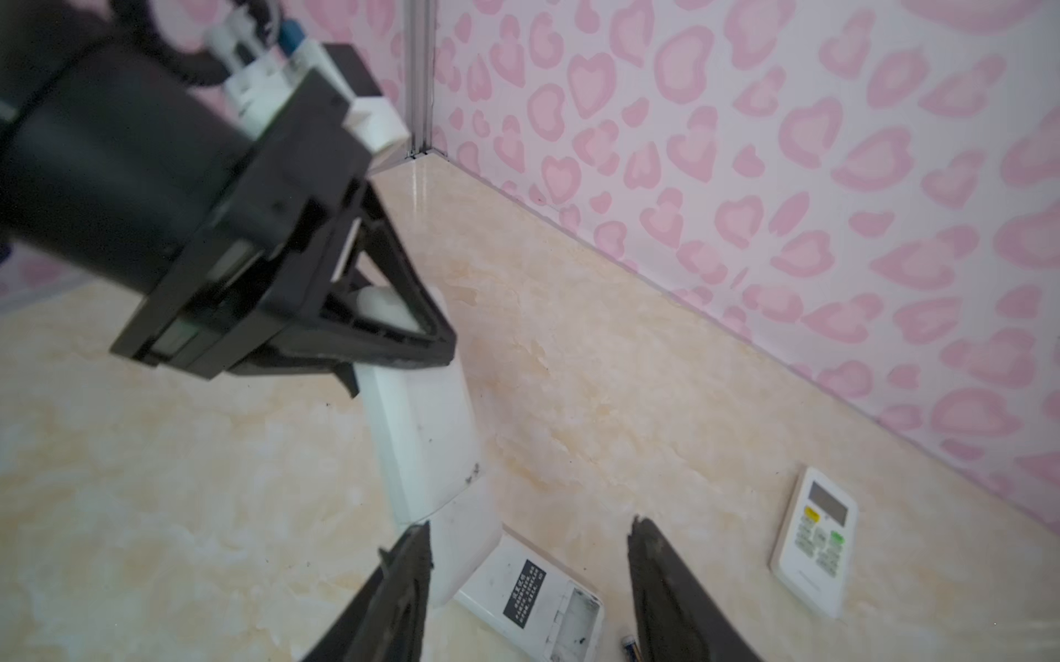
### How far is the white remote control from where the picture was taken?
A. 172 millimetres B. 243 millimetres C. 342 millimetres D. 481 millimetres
C. 342 millimetres

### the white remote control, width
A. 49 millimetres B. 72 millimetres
B. 72 millimetres

